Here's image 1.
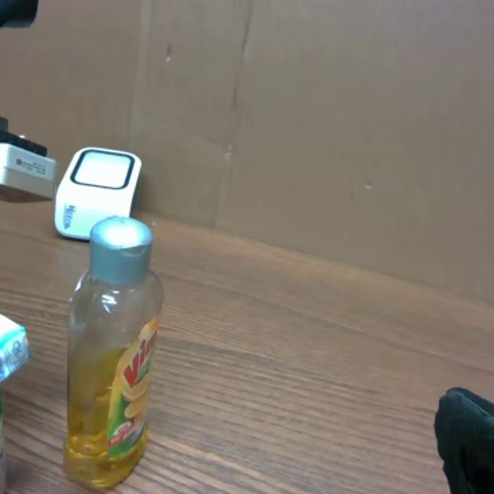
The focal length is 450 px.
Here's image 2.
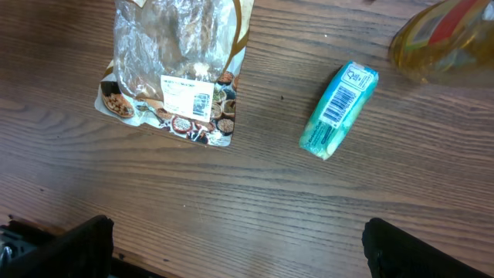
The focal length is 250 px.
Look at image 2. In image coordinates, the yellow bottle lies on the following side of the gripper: right.
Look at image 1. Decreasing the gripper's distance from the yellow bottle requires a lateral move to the left.
